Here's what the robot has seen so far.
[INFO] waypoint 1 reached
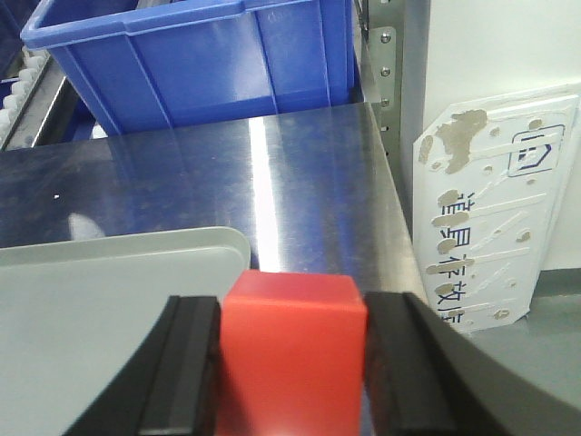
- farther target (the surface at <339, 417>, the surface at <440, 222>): The surface at <440, 222>
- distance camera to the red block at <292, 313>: 10.1 cm
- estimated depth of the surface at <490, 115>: 79.2 cm
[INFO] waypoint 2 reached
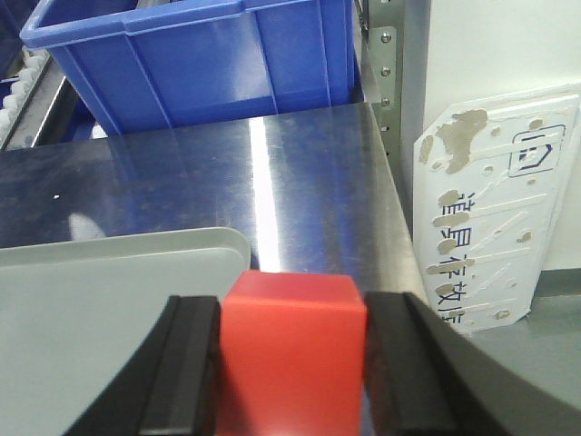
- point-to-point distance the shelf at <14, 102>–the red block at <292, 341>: 70.8 cm
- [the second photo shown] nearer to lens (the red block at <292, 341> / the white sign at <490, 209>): The red block
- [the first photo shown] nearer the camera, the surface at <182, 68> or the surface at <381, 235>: The surface at <381, 235>
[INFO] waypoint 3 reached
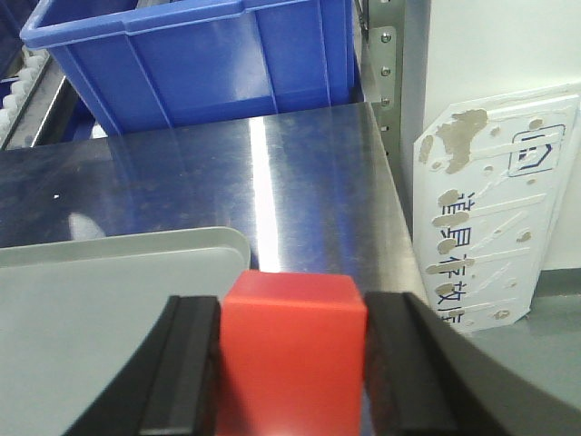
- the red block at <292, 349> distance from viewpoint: 10.1 cm
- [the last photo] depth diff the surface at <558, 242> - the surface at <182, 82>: 55.3 cm
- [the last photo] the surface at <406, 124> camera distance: 83.6 cm
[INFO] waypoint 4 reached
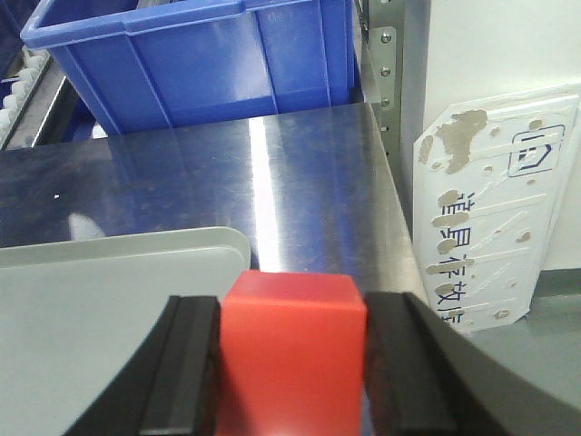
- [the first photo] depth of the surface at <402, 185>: 91.5 cm
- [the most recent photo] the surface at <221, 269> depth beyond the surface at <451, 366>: 29.1 cm
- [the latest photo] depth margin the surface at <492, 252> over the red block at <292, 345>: 90.9 cm
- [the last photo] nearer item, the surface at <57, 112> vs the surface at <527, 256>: The surface at <57, 112>
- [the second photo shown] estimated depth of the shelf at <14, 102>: 65.8 cm
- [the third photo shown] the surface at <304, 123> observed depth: 51.6 cm
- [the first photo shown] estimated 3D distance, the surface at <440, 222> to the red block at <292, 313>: 89.0 cm
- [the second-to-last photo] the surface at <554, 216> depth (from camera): 96.6 cm
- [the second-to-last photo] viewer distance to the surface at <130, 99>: 52.2 cm
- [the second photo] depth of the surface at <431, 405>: 8.0 cm
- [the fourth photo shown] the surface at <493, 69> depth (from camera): 73.4 cm
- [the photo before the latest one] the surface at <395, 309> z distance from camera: 10.3 cm
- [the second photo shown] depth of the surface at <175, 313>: 10.1 cm
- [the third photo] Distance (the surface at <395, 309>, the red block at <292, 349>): 2.5 cm
